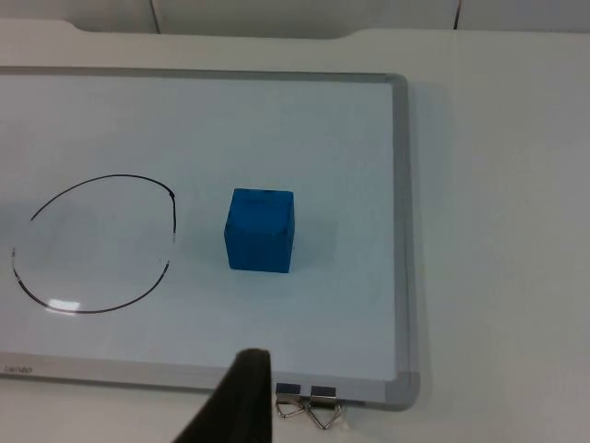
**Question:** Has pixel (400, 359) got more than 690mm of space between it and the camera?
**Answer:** nope

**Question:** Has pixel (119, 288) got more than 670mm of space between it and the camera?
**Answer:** nope

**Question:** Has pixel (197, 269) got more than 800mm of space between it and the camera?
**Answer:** nope

